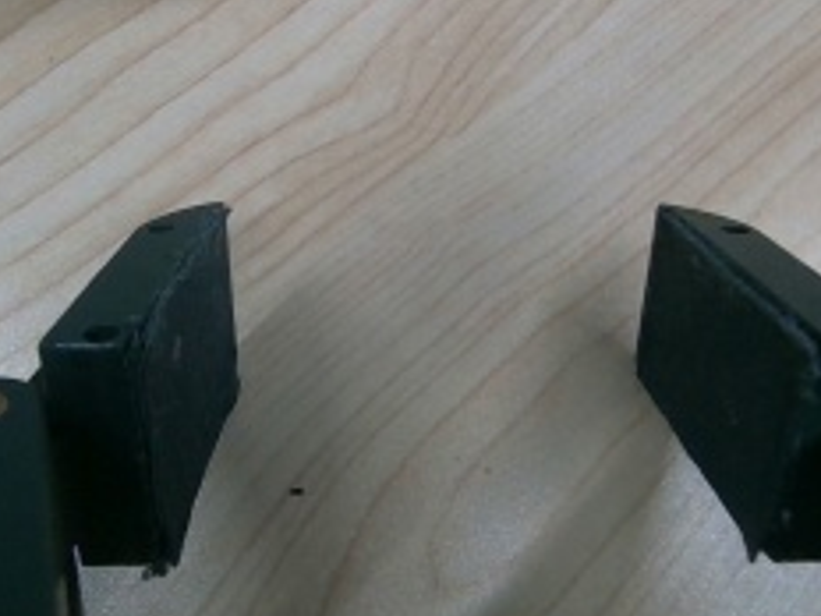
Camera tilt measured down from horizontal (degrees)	65
